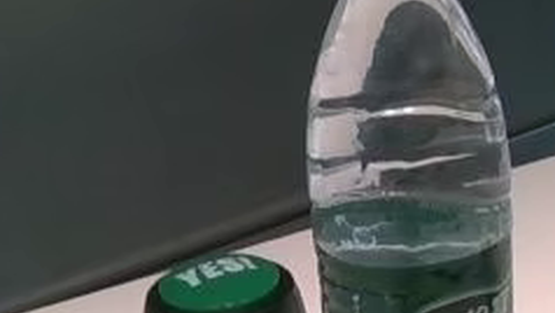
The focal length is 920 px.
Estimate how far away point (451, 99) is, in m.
0.268
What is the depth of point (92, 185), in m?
1.075
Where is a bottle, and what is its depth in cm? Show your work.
Location: (406, 138)
Opposite edges: (314, 235), (510, 232)
Apparent span = √((510 − 314)² + (235 − 232)²) = 196 px
Real span ≈ 6.1 cm
Depth = focal length × real span / apparent span = 920 × 6.1 / 196 = 28.6 cm
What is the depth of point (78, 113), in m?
1.045
